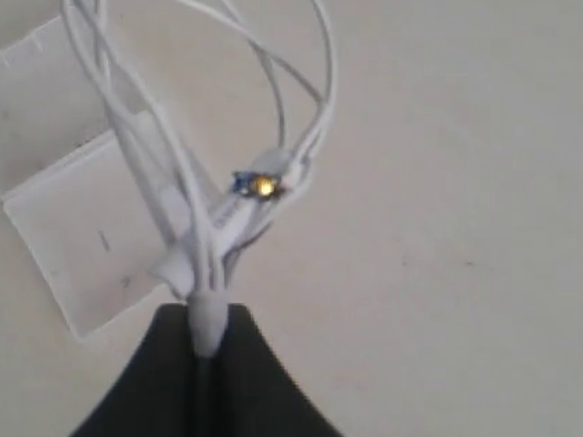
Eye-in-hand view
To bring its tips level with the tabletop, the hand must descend 24.0 cm.
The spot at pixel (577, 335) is 0.0 cm above the tabletop.
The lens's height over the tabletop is 36.1 cm.
